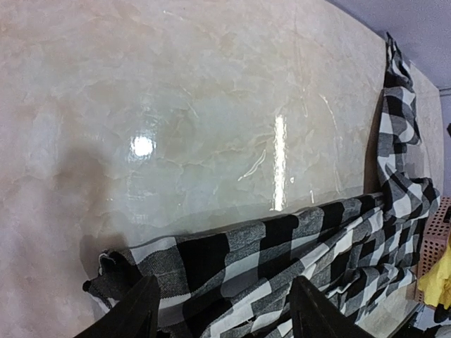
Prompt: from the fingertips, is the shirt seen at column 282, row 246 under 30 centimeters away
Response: Yep

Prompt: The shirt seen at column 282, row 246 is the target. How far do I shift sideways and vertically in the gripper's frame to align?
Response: Right: 5.6 centimeters, down: 7.6 centimeters

